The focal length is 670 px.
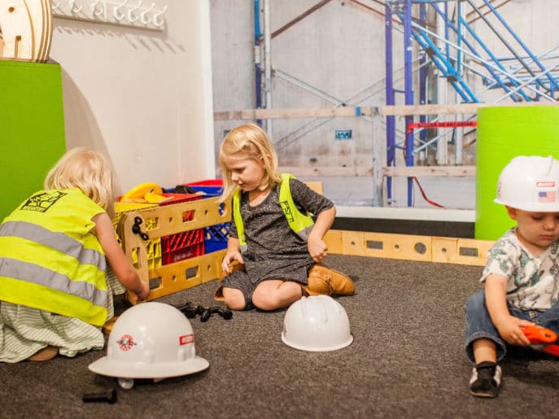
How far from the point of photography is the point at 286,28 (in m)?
5.61

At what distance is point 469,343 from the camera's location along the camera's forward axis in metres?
2.02

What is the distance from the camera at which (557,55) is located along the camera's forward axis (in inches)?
185

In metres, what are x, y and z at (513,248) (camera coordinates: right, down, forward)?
(0.72, 0.12, 2.04)

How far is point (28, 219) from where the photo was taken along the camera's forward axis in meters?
2.35

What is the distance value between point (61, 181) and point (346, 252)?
194 centimetres

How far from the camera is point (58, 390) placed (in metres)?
1.98

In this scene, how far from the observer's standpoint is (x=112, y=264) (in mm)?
2505

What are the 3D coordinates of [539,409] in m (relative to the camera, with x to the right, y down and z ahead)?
(0.70, 0.54, 1.76)

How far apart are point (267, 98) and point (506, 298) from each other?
3884 millimetres

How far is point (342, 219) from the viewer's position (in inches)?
207

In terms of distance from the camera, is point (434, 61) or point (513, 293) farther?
point (434, 61)

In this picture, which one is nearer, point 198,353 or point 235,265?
point 198,353

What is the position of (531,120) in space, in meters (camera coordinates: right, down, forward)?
(1.29, -0.45, 3.39)

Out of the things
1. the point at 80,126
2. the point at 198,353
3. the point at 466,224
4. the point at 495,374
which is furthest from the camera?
the point at 466,224

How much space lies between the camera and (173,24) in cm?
407

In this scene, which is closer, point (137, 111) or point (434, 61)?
point (137, 111)

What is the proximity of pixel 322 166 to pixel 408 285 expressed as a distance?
2565 millimetres

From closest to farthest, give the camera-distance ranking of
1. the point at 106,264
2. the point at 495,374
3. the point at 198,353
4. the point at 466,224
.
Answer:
the point at 495,374, the point at 198,353, the point at 106,264, the point at 466,224

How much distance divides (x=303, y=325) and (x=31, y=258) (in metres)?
0.95

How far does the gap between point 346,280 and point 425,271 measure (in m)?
0.69

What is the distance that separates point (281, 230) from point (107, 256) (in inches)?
31.6

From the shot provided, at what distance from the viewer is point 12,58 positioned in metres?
2.64
